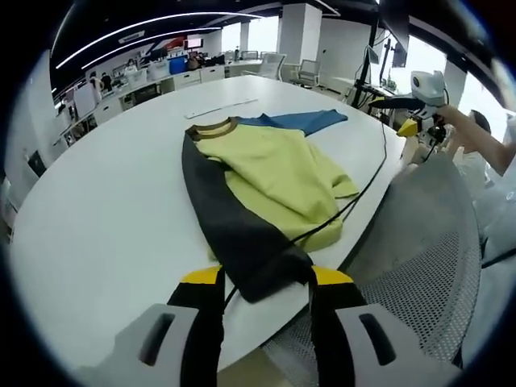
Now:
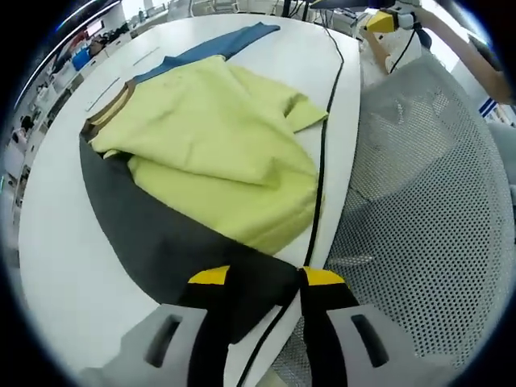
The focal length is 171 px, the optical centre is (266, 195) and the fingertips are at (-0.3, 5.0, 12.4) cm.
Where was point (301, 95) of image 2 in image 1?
[347, 177]
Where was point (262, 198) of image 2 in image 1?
[305, 224]
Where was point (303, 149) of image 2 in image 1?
[337, 206]
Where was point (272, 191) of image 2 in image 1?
[312, 223]
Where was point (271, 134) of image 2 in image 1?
[322, 192]
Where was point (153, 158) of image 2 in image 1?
[246, 178]
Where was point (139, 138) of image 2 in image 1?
[238, 161]
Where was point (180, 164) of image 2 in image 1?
[262, 189]
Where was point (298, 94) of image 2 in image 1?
[345, 176]
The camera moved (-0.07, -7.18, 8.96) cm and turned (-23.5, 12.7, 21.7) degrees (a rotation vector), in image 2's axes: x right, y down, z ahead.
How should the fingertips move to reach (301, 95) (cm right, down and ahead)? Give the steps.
Same point in image 1: (347, 177)
Lens distortion: too large to triangulate
Depth ~ 19.4 cm
Right of the camera ~ 4.6 cm
Down from the camera ~ -13.2 cm
From the fingertips = (right, down, depth) - fingertips = (4.6, -13.2, 19.4) - (-0.3, 5.0, 12.4) = (4.9, -18.2, 7.0) cm
Between the fingers? no
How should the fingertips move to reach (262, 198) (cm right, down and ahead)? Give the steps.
Same point in image 1: (305, 224)
Lens distortion: small
With the camera's turn undone = (305, 224) rotated by (23.5, -12.7, -21.7) degrees = (262, 145)
Disparity in y = 145 - 198 = -53 px
Pixels from centre = 145 - 195 = -50 px
Depth = (focal length * move down - pixels from centre * move ahead) / disparity = (171 * (-7.18) - (-50) * 8.96) / (-53) = (-1227.78 - (-448)) / (-53) = -779.78 / (-53) = 14.7 cm
Right of the camera = (x - centre x) * depth / focal length = (262 - 266) * 14.7 / 171 = -0.3 cm
Down from the camera = (y - centre y) * depth / focal length = (198 - 195) * 14.7 / 171 = 0.3 cm
From the fingertips = (right, down, depth) - fingertips = (-0.3, 0.3, 14.7) - (-0.3, 5.0, 12.4) = (0.0, -4.7, 2.3) cm
Between the fingers? no
